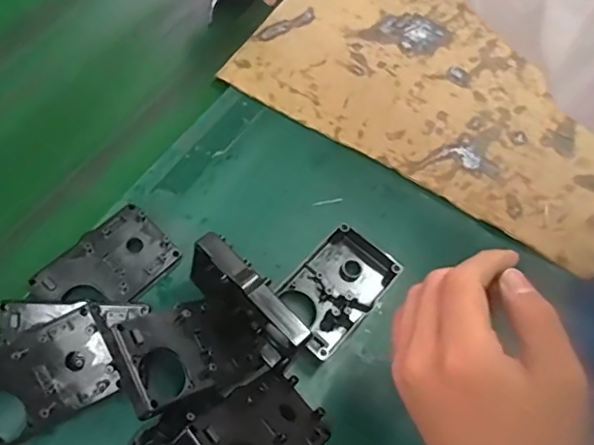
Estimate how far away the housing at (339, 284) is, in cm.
40.6
